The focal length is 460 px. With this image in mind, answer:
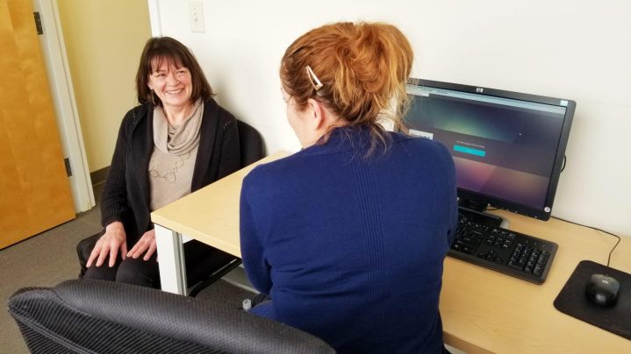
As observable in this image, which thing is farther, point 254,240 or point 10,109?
point 10,109

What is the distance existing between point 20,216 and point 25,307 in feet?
7.74

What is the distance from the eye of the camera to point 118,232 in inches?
66.2

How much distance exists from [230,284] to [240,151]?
0.72 meters

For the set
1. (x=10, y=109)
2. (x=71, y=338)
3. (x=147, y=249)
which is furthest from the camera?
(x=10, y=109)

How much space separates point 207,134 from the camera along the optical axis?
172cm

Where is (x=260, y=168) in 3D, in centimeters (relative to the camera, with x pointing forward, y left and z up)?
(82, 10, 1)

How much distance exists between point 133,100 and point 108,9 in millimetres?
614

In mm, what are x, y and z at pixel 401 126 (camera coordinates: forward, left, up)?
(1183, -223, 131)

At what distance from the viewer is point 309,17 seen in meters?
1.61

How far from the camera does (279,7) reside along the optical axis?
1.66 metres

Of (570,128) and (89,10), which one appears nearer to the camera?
(570,128)

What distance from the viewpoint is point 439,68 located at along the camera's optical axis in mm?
1417

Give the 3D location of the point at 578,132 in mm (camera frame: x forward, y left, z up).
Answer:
(1261, -729, 123)

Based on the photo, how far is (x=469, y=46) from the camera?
1343 mm

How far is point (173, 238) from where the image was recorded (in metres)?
1.37

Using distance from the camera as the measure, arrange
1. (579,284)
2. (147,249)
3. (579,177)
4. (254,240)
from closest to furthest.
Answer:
(254,240), (579,284), (579,177), (147,249)

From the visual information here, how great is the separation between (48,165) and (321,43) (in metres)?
2.29

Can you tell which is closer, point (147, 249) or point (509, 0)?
point (509, 0)

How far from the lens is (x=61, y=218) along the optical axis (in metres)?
2.67

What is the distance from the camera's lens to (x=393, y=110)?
3.43ft

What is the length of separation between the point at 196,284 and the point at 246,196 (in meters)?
0.95

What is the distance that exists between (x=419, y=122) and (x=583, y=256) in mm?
566
